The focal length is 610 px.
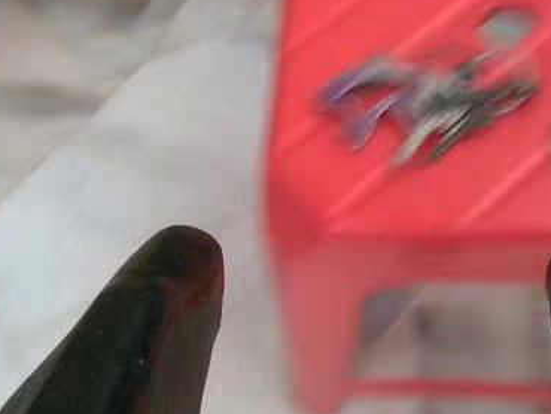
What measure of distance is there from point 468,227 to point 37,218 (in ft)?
2.301

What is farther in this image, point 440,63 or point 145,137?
point 145,137

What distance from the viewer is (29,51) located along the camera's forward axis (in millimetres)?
968

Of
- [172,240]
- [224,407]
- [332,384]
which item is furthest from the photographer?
[224,407]

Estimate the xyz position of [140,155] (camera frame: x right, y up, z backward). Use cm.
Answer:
(-18.2, 6.9, -86.0)

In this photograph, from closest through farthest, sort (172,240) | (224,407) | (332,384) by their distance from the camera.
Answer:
(172,240), (332,384), (224,407)

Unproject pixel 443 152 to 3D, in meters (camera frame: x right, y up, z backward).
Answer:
(0.082, 0.026, -0.292)

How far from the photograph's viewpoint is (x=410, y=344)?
685mm

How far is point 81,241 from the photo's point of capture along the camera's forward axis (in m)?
0.821

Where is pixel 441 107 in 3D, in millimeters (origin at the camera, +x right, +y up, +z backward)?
(81, 48, -293)

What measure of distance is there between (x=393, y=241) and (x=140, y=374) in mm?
228

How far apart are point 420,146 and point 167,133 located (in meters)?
0.617

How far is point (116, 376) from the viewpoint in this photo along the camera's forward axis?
6.3 centimetres

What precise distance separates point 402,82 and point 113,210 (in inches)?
23.66

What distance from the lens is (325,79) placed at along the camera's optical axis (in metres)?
0.326

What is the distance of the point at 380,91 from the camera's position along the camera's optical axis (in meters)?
0.305

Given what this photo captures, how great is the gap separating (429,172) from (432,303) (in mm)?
447

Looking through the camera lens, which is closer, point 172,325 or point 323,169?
point 172,325

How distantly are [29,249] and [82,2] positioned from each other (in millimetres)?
410

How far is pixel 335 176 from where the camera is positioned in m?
0.297

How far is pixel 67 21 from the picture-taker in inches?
38.68

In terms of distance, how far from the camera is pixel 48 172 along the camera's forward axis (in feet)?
2.866

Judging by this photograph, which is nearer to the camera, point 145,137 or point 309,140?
point 309,140
